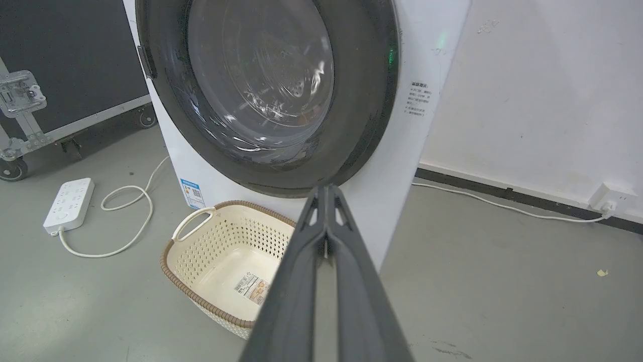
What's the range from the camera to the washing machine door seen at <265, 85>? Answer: The camera is 0.483 m from the washing machine door seen at <265, 85>.
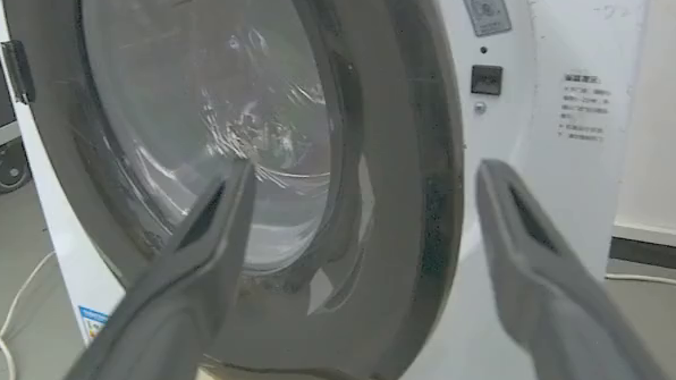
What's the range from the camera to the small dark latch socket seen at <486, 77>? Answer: The camera is 0.400 m from the small dark latch socket seen at <486, 77>.
